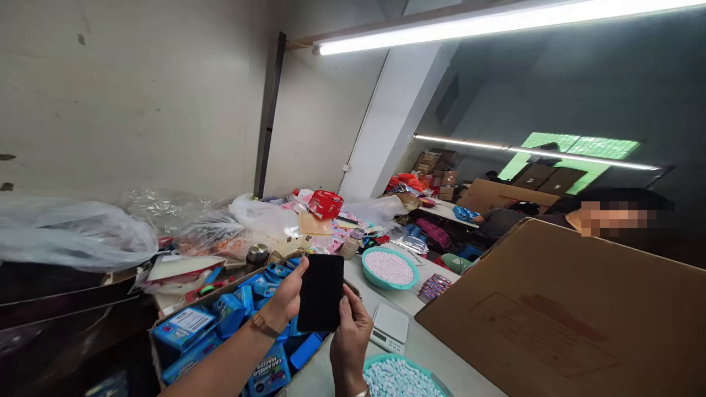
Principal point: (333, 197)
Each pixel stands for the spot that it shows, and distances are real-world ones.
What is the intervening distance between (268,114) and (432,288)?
1485mm

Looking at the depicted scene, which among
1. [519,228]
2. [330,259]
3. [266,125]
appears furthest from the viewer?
[266,125]

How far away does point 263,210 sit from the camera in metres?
0.991

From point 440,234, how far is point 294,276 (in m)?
3.195

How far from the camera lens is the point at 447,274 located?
111.2cm

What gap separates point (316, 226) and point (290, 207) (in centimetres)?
27.3

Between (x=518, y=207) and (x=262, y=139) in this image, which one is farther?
(x=518, y=207)

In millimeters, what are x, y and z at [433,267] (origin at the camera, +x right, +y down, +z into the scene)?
(659, 610, 1134)

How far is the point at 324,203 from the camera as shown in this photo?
1146 mm

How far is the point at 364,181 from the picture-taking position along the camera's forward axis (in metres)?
1.865

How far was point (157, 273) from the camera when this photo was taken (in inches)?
25.04

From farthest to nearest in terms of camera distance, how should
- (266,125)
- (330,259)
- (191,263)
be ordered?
(266,125) > (191,263) > (330,259)

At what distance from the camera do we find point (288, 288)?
0.302 meters

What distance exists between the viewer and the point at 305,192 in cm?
148.3

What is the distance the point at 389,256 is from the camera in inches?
41.13

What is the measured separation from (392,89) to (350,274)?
184.6 cm

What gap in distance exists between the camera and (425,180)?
13.506ft

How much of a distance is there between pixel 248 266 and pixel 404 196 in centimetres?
202.2

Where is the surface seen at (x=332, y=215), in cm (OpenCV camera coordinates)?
(-0.6, 16.4, 120.7)

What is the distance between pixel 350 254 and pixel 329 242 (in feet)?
0.548

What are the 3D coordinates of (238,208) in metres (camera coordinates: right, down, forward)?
(-0.518, 0.077, 0.935)

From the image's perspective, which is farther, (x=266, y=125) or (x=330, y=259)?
(x=266, y=125)

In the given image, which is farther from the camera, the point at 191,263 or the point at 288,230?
the point at 288,230
